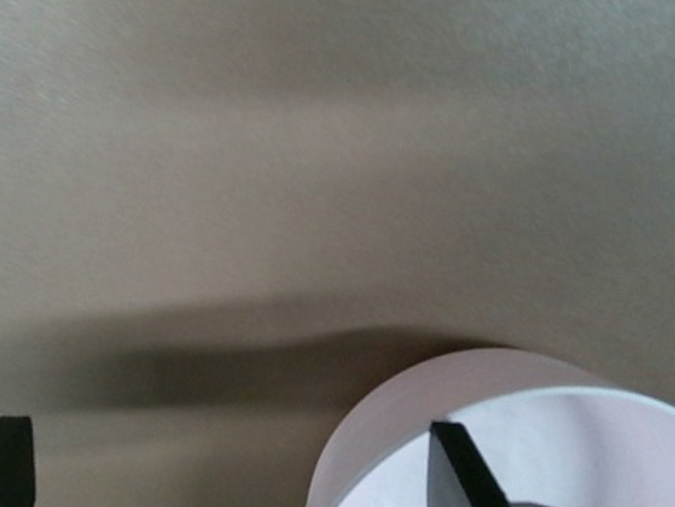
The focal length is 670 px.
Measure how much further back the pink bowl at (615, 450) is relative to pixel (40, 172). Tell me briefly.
By about 44 mm.
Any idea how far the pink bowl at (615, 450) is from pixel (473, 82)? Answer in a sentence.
My estimate is 116 mm.
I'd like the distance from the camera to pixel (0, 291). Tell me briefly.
Approximately 171 mm.
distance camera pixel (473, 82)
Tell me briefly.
175 mm from the camera.
